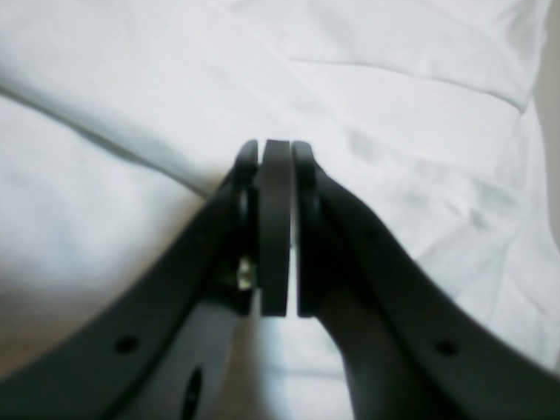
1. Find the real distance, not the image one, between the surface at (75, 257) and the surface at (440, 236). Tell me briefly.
~12.9 cm
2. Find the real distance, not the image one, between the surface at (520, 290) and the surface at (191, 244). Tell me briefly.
~15.9 cm
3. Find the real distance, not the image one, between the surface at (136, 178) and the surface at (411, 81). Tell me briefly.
~11.6 cm
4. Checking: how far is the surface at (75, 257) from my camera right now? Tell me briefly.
The camera is 11.7 cm from the surface at (75, 257).
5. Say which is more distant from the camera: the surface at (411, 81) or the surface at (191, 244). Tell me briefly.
The surface at (411, 81) is more distant.
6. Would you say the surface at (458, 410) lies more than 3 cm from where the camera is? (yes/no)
yes
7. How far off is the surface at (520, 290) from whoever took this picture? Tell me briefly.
It's about 17.8 cm away.
